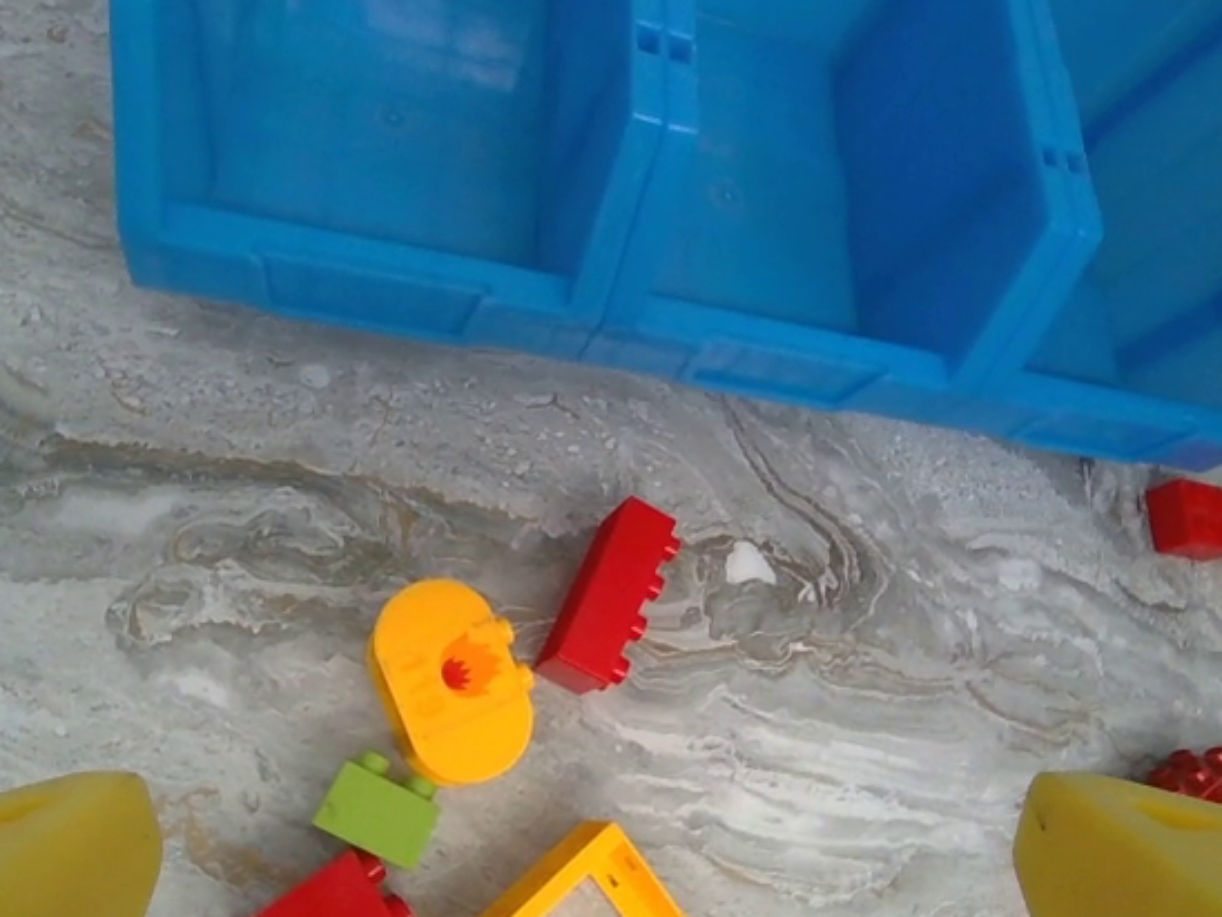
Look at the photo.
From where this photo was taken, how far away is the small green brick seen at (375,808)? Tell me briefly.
About 0.247 m from the camera.
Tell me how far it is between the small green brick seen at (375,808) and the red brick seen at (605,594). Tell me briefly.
I'd say 0.096 m.
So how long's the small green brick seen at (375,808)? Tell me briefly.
Probably 0.032 m.
